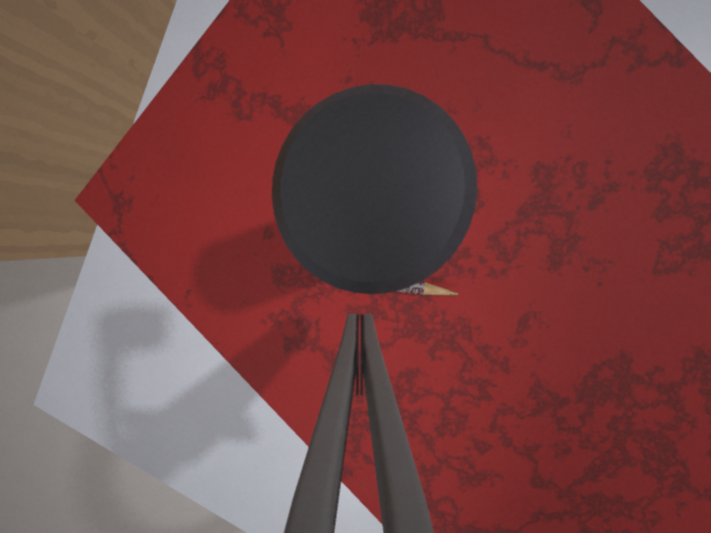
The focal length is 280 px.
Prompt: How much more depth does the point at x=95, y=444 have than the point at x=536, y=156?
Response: 84.0 cm.

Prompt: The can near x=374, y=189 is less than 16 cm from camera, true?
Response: Yep.

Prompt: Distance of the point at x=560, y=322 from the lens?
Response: 19.3 cm.

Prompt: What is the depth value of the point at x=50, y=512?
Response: 108.2 cm.

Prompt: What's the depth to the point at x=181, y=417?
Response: 23.7 cm.

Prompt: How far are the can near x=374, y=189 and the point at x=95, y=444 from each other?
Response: 151.1 cm.

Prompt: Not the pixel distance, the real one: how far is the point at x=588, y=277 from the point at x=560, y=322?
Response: 3.5 cm.

